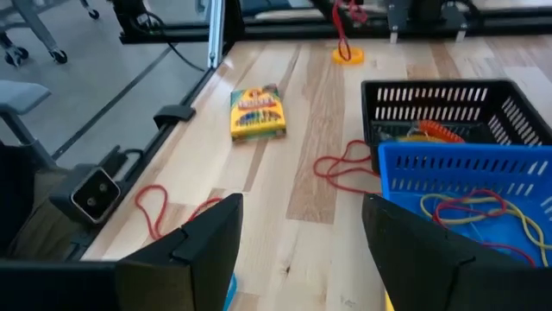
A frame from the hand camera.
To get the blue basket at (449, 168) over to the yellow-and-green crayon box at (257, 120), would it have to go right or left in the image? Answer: left
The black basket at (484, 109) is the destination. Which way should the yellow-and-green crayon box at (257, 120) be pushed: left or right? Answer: right
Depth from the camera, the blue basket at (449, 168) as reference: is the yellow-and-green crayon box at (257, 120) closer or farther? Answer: farther
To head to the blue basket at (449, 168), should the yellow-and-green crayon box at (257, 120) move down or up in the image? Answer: down
